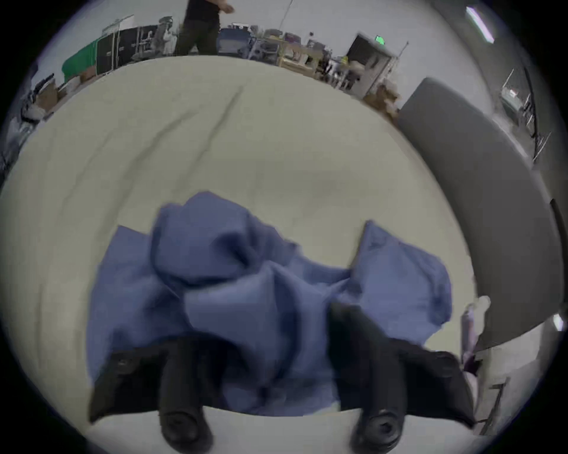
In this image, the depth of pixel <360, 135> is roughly 0.39 m.
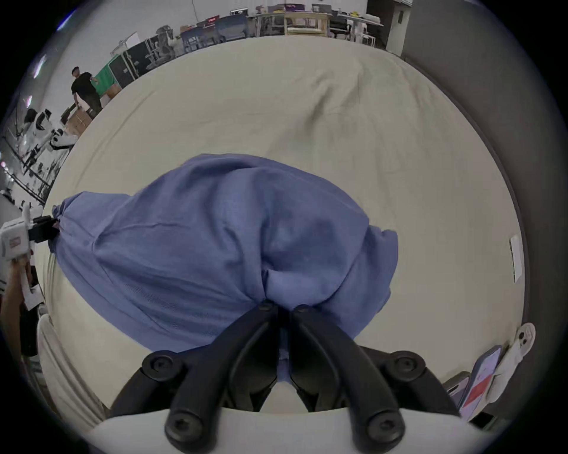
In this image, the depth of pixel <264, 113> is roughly 0.18 m.
